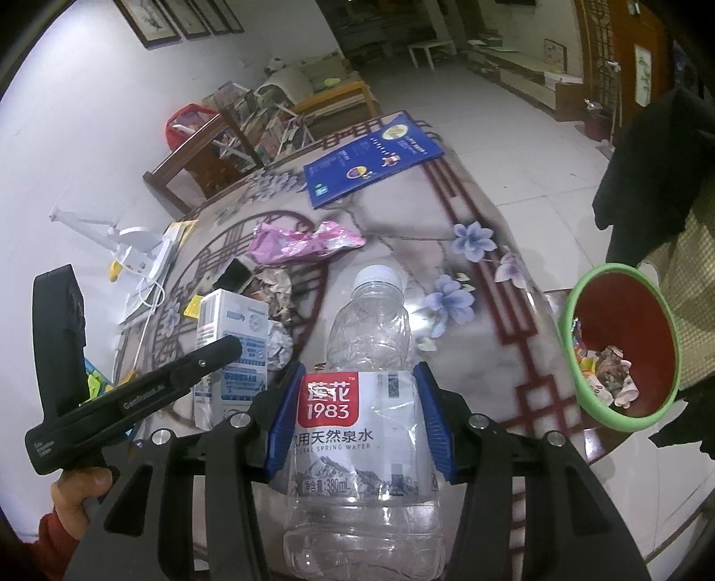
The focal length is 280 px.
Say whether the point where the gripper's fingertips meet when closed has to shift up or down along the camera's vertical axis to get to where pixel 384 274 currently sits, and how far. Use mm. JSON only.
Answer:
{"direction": "up", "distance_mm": 53}

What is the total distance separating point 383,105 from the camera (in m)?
2.42

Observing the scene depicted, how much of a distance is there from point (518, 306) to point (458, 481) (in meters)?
0.24

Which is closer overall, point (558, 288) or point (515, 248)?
point (515, 248)

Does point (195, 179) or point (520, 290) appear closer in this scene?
point (520, 290)

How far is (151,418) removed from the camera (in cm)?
37.1

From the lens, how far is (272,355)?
0.967ft

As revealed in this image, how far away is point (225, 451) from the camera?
62 millimetres

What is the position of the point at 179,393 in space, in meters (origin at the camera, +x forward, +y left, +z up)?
(0.124, 0.099, -0.051)

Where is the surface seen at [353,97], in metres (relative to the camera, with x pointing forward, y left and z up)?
(1.611, 0.029, 1.493)

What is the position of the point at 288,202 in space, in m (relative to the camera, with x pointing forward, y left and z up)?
(0.519, 0.140, 0.200)

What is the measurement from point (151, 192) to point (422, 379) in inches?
43.61

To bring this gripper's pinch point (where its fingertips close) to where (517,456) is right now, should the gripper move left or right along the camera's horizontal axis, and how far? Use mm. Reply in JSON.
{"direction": "right", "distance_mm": 48}

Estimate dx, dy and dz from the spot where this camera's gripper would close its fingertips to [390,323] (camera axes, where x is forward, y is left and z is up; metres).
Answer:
(0.017, -0.017, 0.025)

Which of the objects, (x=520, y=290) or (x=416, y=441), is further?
(x=520, y=290)

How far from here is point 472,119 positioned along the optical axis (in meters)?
1.77

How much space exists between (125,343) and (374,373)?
2.574ft

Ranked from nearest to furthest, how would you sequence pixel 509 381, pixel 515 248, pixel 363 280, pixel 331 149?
1. pixel 363 280
2. pixel 509 381
3. pixel 515 248
4. pixel 331 149

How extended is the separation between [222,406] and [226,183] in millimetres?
1058

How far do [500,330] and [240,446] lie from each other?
259 mm

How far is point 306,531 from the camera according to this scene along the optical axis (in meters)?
0.07

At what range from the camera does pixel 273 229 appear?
31.1 centimetres

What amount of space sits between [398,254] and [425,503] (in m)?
0.30

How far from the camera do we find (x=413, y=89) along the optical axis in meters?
2.49

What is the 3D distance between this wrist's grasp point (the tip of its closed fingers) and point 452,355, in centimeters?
16.2

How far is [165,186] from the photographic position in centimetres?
77.0

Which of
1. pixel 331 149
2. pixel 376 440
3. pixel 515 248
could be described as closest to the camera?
pixel 376 440
